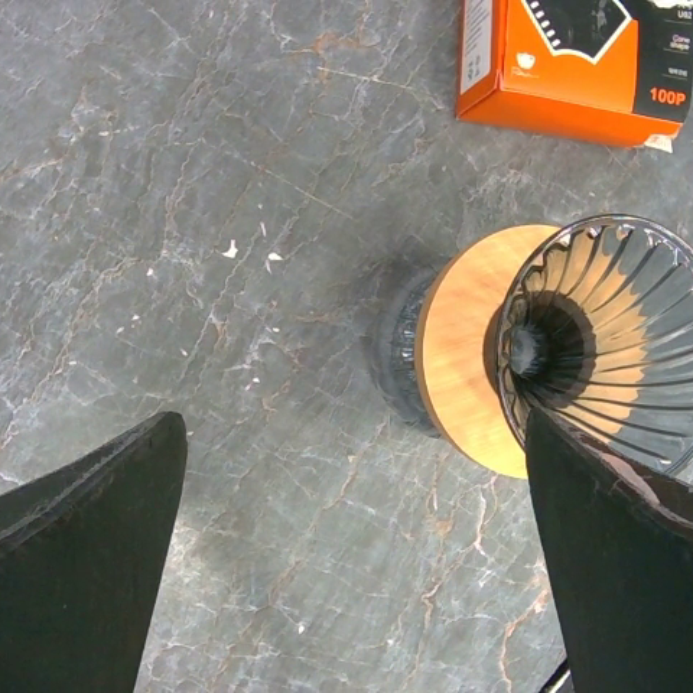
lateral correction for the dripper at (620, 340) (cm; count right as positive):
12.3
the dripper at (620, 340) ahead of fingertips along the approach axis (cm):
10.5
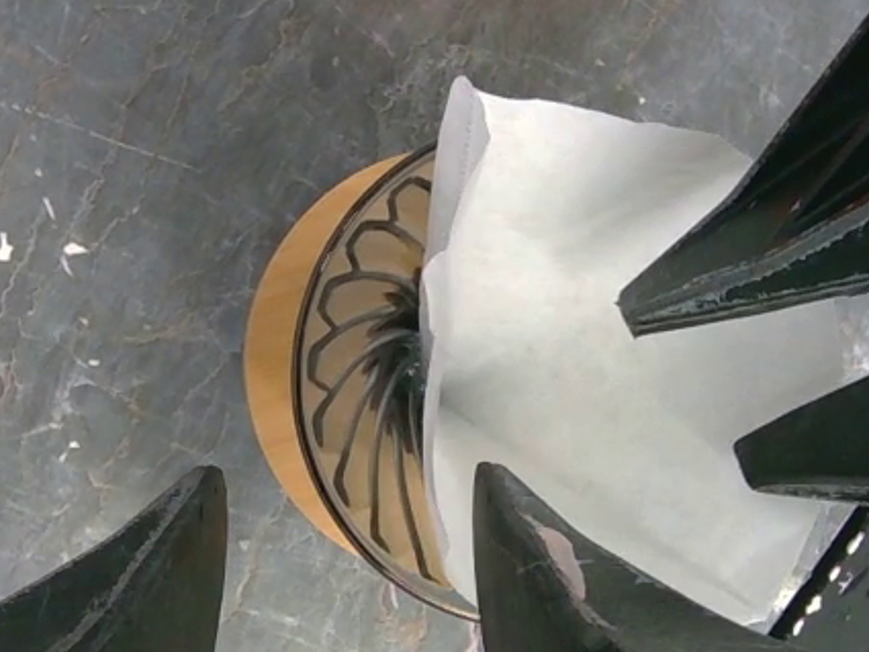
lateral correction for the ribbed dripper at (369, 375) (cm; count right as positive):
0.5
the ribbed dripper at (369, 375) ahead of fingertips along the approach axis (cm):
3.6
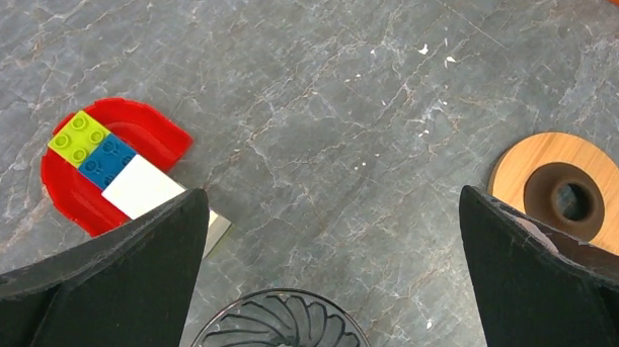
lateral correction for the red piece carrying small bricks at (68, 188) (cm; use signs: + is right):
-18.8
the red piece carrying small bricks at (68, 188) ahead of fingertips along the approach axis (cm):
9.2
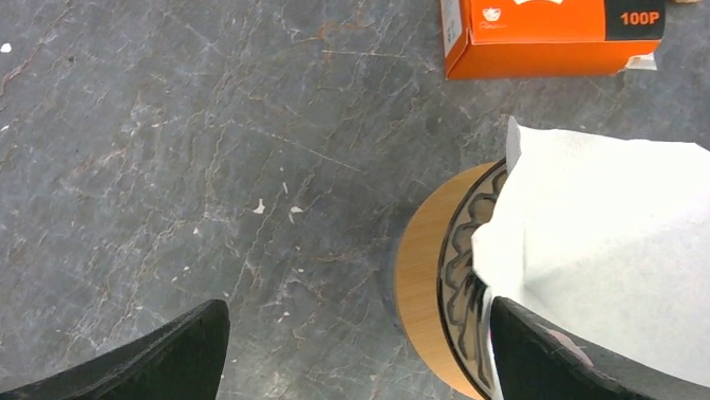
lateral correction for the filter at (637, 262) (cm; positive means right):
8.9
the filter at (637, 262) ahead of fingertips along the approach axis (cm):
0.8
